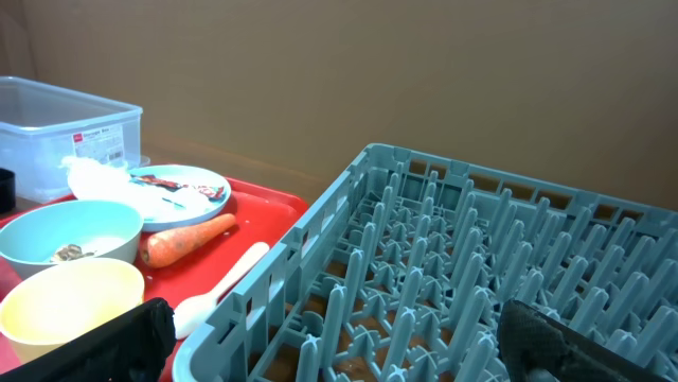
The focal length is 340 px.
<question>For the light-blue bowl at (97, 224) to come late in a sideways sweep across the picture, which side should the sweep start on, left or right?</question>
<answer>Right.</answer>
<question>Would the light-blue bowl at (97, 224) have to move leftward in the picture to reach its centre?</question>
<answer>No.</answer>
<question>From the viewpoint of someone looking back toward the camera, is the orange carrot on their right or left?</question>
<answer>Right.</answer>
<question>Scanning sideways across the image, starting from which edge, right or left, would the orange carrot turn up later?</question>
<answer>Right.</answer>
